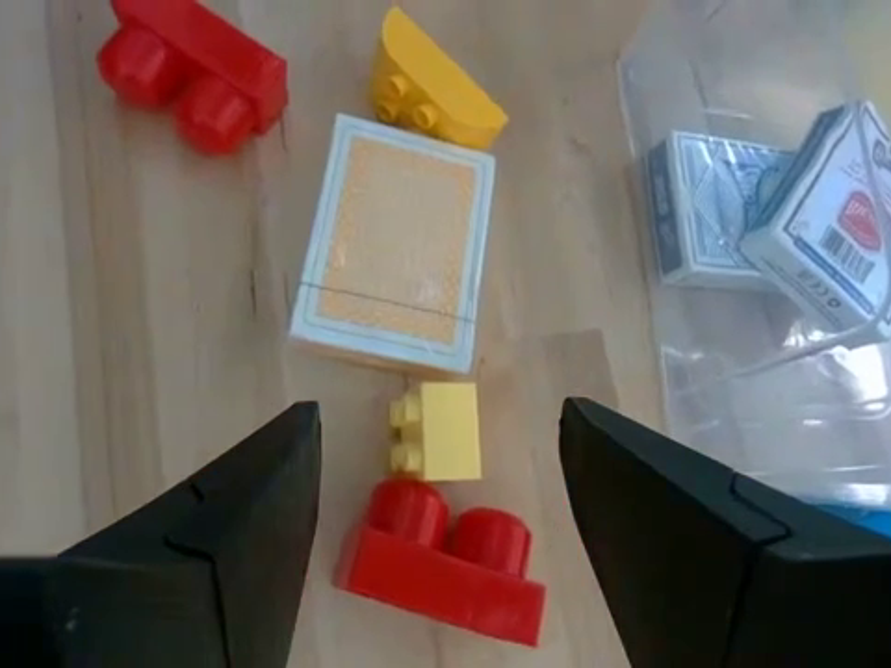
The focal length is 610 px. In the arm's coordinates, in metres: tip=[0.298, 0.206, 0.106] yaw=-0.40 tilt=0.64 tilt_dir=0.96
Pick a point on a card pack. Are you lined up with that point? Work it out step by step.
Card pack: pixel (394, 240)
Spot straight below the gripper: (376, 468)
Gap right in the picture ≈ 0.004 m
Gap up in the picture ≈ 0.081 m
Picture right, in the arm's axes = (cos(yaw), sin(yaw)) = (cos(-0.40), sin(-0.40)) = (0.921, -0.389)
Picture up, in the arm's axes = (-sin(yaw), cos(yaw)) = (0.389, 0.921)
Move = gap right * picture right + gap up * picture up = 0.004 * (0.921, -0.389) + 0.081 * (0.389, 0.921) = (0.035, 0.073) m
New position = tip + move = (0.298, 0.206) + (0.035, 0.073) = (0.333, 0.279) m
Distance to move = sqrt(0.035^2 + 0.073^2) = 0.081 m
Lined up (within 0.02 m)? 0.081 >= 0.02, so no
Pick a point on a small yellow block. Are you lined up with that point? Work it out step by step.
Small yellow block: pixel (435, 433)
Spot straight below the gripper: (376, 468)
Gap right in the picture ≈ 0.015 m
Gap up in the picture ≈ 0.010 m
Picture right, in the arm's axes = (cos(yaw), sin(yaw)) = (cos(-0.40), sin(-0.40)) = (0.921, -0.389)
Picture up, in the arm's axes = (-sin(yaw), cos(yaw)) = (0.389, 0.921)
Move = gap right * picture right + gap up * picture up = 0.015 * (0.921, -0.389) + 0.010 * (0.389, 0.921) = (0.018, 0.003) m
New position = tip + move = (0.298, 0.206) + (0.018, 0.003) = (0.316, 0.209) m
Distance to move = sqrt(0.018^2 + 0.003^2) = 0.018 m
Lined up (within 0.02 m)? 0.018 < 0.02, so yes
